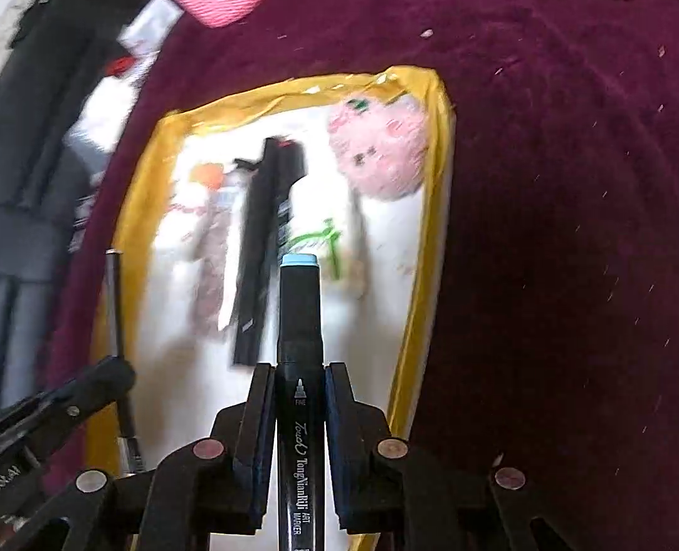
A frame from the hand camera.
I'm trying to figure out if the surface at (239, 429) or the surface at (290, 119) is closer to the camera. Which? the surface at (239, 429)
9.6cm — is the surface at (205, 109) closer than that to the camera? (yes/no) no
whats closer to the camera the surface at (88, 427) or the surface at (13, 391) the surface at (88, 427)
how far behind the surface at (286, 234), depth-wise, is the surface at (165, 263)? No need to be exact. approx. 4cm
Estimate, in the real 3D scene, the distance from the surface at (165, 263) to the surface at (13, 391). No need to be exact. approx. 95cm
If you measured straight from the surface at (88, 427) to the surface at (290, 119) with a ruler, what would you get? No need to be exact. approx. 23cm
